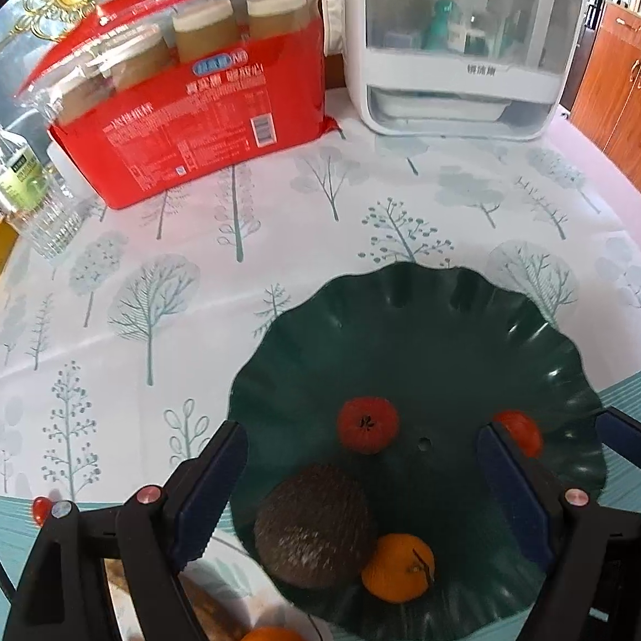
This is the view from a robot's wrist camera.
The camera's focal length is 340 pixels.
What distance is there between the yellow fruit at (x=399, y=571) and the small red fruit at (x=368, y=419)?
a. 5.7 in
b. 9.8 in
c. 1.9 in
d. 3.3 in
d. 3.3 in
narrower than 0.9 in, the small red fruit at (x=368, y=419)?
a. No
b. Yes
a. No
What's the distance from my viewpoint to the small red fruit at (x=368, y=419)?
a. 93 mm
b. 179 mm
b. 179 mm
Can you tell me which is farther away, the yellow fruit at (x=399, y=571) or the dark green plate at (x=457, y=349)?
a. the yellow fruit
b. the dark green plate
b. the dark green plate
